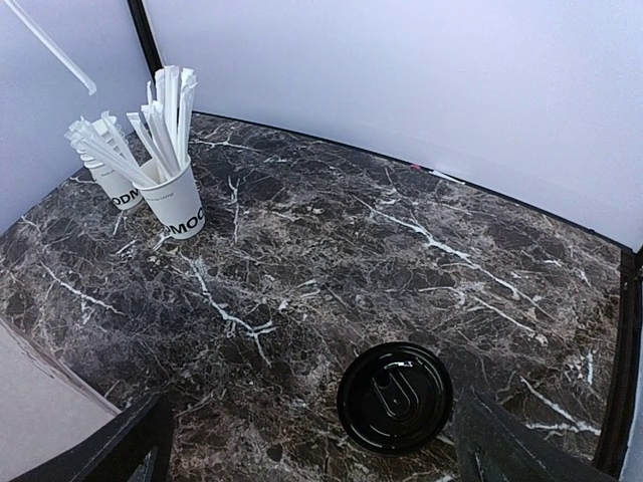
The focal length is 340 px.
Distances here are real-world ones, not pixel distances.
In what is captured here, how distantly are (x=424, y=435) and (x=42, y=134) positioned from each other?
3.189ft

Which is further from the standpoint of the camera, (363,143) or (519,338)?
(363,143)

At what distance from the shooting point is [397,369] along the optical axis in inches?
10.04

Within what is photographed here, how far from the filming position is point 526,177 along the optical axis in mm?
463

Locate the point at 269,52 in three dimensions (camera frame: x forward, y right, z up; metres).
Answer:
(0.609, -0.084, 0.374)

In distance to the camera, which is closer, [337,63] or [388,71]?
[388,71]

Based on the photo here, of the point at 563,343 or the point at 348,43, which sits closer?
the point at 563,343

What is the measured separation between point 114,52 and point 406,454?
1041mm

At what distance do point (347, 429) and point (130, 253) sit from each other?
1.390 feet

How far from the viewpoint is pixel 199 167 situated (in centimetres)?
63.4

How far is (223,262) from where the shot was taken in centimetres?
45.4

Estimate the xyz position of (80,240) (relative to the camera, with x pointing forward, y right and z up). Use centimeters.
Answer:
(53.1, -42.1, 0.2)

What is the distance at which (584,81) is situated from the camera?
317mm

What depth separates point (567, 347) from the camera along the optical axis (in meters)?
0.301

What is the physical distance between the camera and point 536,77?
36.1cm

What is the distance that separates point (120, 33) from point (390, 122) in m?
0.764

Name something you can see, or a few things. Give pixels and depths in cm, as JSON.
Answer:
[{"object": "straw cup", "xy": [176, 197], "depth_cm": 43.5}]

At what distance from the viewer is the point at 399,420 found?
9.25 inches
